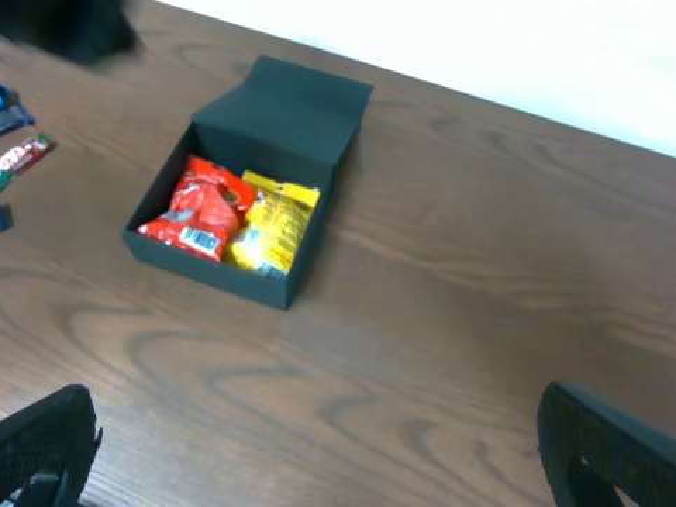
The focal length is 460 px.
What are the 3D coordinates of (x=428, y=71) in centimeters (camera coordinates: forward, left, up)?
(77.4, -15.1, 30.6)

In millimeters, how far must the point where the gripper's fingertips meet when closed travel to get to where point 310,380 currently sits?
442

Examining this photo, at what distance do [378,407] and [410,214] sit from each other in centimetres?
26.8

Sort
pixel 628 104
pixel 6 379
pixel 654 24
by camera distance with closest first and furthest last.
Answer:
pixel 6 379 < pixel 654 24 < pixel 628 104

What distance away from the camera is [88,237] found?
56.9 cm

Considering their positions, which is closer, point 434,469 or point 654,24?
point 434,469

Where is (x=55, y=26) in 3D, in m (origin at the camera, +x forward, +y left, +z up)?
(0.293, 0.190, 0.153)

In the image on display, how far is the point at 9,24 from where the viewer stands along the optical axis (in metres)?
0.27

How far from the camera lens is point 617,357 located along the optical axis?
585mm

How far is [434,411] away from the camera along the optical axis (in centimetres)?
52.4

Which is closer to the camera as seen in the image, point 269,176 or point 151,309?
point 151,309

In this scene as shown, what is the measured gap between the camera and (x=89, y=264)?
55.3 centimetres

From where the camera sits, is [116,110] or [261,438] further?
[116,110]

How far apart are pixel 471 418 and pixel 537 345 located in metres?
0.13

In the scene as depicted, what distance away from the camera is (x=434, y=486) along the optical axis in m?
0.49

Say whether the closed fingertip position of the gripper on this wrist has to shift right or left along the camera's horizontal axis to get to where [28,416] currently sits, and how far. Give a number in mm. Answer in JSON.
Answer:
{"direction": "left", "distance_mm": 48}

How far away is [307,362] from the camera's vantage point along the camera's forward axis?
0.53 m

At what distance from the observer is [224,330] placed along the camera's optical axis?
536 millimetres

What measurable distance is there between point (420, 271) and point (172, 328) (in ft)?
1.05

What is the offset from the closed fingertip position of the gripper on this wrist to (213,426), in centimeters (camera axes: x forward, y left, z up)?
(39.1, 12.9, -15.2)

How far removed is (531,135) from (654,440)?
2.481 feet

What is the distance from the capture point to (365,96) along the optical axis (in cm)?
74.1

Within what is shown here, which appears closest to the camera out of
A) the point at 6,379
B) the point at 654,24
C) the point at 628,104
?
the point at 6,379

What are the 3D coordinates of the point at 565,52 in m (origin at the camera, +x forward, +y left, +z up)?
(0.688, -0.334, 0.296)

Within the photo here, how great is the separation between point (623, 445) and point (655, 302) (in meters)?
0.67

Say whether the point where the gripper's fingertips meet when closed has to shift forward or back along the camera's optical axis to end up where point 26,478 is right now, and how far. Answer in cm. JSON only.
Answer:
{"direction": "back", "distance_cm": 2.0}

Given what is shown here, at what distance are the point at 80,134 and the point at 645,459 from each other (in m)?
0.74
